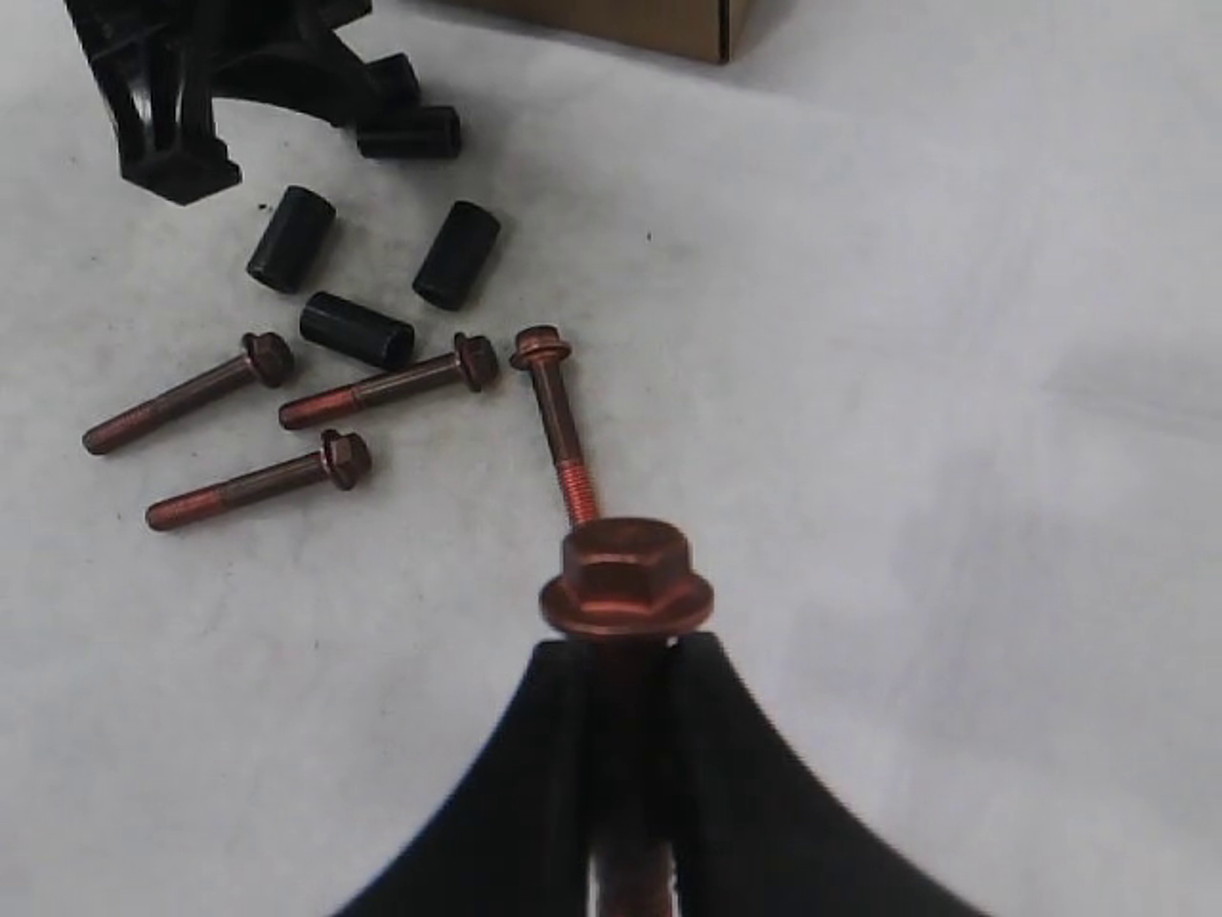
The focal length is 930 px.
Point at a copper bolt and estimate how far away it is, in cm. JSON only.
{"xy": [472, 363], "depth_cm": 30.0}
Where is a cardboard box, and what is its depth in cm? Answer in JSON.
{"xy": [711, 37], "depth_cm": 32.6}
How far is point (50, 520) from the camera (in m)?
0.32
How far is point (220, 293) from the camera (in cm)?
33.6
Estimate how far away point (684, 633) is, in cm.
10.3
